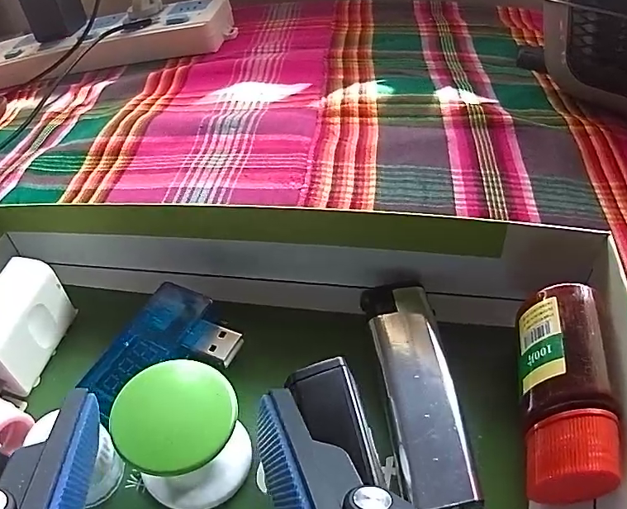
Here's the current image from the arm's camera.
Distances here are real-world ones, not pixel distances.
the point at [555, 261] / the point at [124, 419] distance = 14cm
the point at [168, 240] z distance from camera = 18cm
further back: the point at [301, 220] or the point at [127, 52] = the point at [127, 52]
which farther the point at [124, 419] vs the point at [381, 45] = the point at [381, 45]
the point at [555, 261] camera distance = 16cm
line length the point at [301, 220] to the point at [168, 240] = 5cm
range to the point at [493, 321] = 17cm
